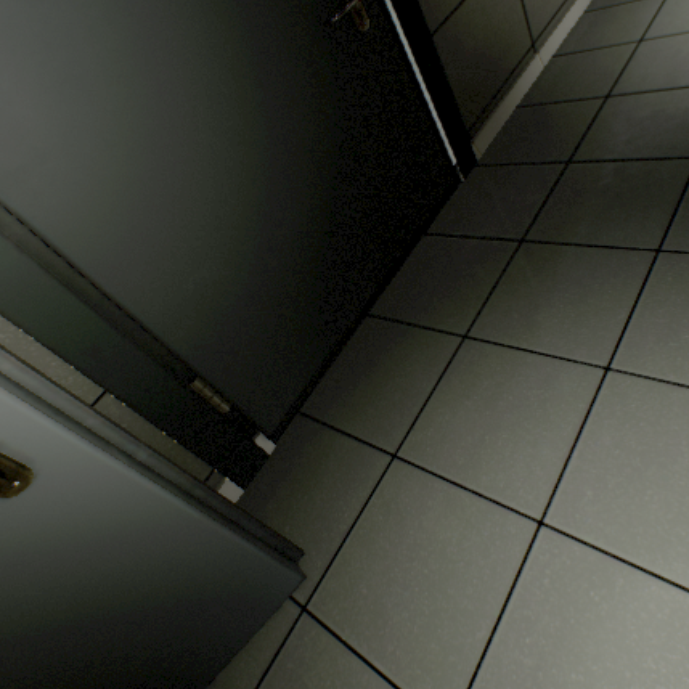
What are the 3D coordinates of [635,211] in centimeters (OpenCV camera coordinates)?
(108, -50, 181)

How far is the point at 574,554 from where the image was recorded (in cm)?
126

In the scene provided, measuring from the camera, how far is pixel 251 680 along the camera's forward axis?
58.5 inches

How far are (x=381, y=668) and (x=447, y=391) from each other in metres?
0.80

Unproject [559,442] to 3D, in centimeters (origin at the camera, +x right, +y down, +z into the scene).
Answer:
(61, 27, 144)

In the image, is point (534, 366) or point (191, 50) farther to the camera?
point (534, 366)

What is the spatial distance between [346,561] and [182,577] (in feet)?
1.55

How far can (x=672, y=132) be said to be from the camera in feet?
6.43

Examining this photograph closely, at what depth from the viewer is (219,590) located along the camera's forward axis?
1.38m

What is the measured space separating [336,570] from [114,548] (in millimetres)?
646

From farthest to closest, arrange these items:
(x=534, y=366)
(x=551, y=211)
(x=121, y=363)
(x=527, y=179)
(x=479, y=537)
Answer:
(x=527, y=179), (x=551, y=211), (x=534, y=366), (x=121, y=363), (x=479, y=537)

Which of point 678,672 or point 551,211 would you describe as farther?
point 551,211

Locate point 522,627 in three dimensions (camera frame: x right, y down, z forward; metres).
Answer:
(0.42, 0.65, 1.23)

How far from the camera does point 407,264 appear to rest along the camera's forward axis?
7.45 ft

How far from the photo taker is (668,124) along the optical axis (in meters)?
1.99

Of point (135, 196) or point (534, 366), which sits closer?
point (135, 196)

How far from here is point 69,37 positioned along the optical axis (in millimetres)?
1247

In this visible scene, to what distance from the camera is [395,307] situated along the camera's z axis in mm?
2129

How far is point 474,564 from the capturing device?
1363mm

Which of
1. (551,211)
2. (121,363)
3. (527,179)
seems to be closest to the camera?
(121,363)

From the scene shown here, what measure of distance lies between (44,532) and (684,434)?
147 centimetres

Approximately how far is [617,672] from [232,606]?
3.03ft

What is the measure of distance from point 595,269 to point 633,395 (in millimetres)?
530
